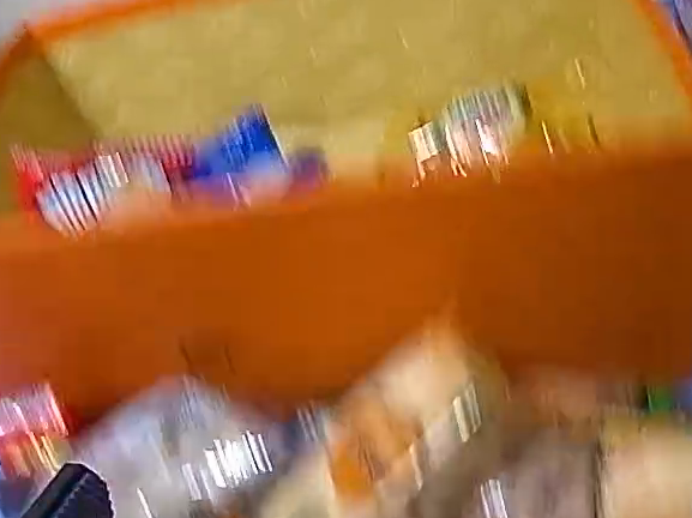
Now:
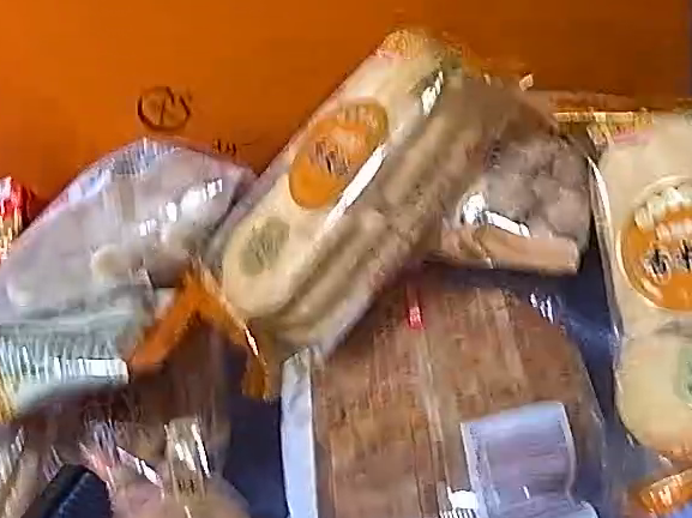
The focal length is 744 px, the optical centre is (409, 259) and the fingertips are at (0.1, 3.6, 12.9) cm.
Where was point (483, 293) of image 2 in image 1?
out of view
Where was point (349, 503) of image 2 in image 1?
out of view
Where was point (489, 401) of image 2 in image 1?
out of view
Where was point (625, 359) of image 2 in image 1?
out of view
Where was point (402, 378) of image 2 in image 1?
out of view
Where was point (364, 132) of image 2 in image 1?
[400, 438]
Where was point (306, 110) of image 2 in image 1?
[341, 368]
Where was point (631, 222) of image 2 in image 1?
out of view
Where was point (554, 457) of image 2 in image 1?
out of view
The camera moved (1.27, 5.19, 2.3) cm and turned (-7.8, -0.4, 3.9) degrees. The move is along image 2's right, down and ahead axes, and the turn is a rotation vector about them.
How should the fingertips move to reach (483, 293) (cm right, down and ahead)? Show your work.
Match in image 1: out of view, so can't triangulate
Depth by eye ≈ 18.9 cm
Right of the camera = (x − centre x) × depth / focal length = (483 − 409) × 18.9 / 744 = 1.9 cm
Down from the camera = (y − centre y) × depth / focal length = (293 − 259) × 18.9 / 744 = 0.9 cm
Offset = (right, down, depth) − fingertips = (1.9, 0.9, 18.9) − (0.1, 3.6, 12.9) = (1.8, -2.7, 6.0) cm
If I closed now, would that point be between the fingertips? no
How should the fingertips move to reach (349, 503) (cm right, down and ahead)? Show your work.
Match in image 1: out of view, so can't triangulate
Depth by eye ≈ 16.0 cm
Right of the camera ≈ -1.3 cm
Down from the camera ≈ 5.5 cm
Offset = (right, down, depth) − fingertips = (-1.3, 5.5, 16.0) − (0.1, 3.6, 12.9) = (-1.4, 1.9, 3.1) cm
If I closed now, would that point be between the fingertips? no
